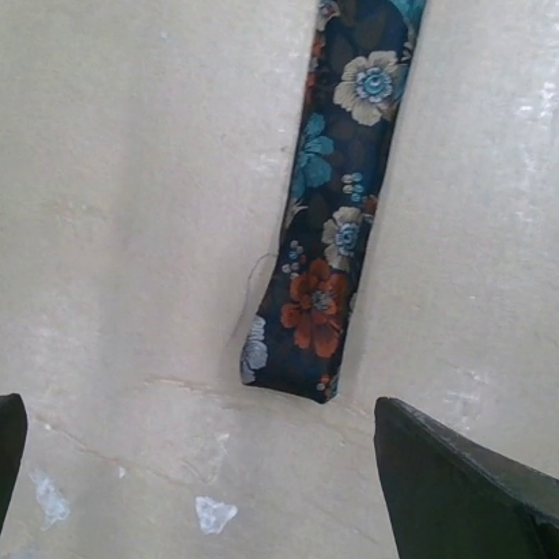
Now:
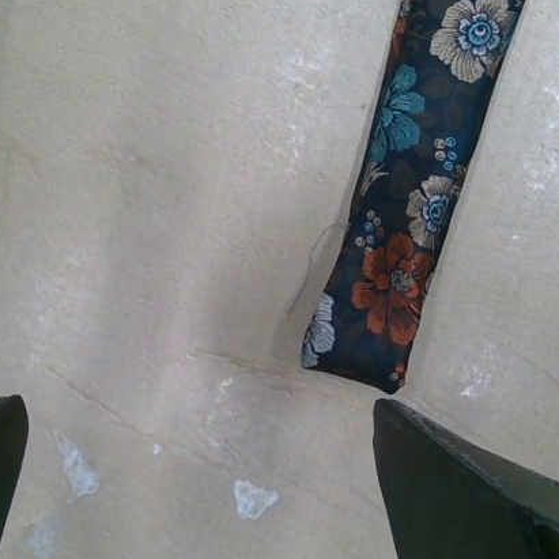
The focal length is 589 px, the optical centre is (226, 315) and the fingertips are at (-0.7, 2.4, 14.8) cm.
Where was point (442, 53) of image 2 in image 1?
[344, 102]
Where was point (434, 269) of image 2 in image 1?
[357, 288]
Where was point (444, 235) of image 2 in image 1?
[361, 258]
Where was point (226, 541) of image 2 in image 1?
[192, 557]
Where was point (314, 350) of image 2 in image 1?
[250, 367]
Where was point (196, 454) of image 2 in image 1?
[158, 475]
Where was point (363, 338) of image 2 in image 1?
[291, 354]
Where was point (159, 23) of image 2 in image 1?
[100, 89]
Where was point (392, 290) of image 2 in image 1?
[313, 309]
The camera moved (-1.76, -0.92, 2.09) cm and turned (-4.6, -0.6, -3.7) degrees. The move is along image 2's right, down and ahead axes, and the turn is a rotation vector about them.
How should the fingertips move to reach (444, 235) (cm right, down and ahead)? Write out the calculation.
Same point in image 1: (361, 258)
Lens distortion: small
Without the rotation = (361, 258) rotated by (4.6, 0.6, 3.7) degrees = (374, 219)
Shift in x = 374 − 444 = -70 px
Pixels from centre = 374 − 226 = 148 px
Depth = (focal length × move right − pixels from centre × move ahead) / shift = (589 × (-1.76) − 148 × 2.09) / (-70) = (-1036.64 − 309.32) / (-70) = -1345.96 / (-70) = 19.2 cm
Right of the camera = (x − centre x) × depth / focal length = (444 − 226) × 19.2 / 589 = 7.1 cm
Down from the camera = (y − centre y) × depth / focal length = (235 − 315) × 19.2 / 589 = -2.6 cm
From the fingertips = (right, down, depth) − fingertips = (7.1, -2.6, 19.2) − (-0.7, 2.4, 14.8) = (7.8, -5.0, 4.4) cm
Between the fingers? no
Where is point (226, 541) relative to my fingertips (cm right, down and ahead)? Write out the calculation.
Same point in image 1: (192, 557)
Lens distortion: small
Without the rotation = (192, 557) rotated by (4.6, 0.6, 3.7) degrees = (185, 501)
Shift in x = 185 − 226 = -41 px
Pixels from centre = 185 − 226 = -41 px
Depth = (focal length × move right − pixels from centre × move ahead) / shift = (589 × (-1.76) − (-41) × 2.09) / (-41) = (-1036.64 − (-85.69)) / (-41) = -950.95 / (-41) = 23.2 cm
Right of the camera = (x − centre x) × depth / focal length = (226 − 226) × 23.2 / 589 = 0.0 cm
Down from the camera = (y − centre y) × depth / focal length = (541 − 315) × 23.2 / 589 = 8.9 cm
From the fingertips = (right, down, depth) − fingertips = (0.0, 8.9, 23.2) − (-0.7, 2.4, 14.8) = (0.7, 6.5, 8.4) cm
Between the fingers? no
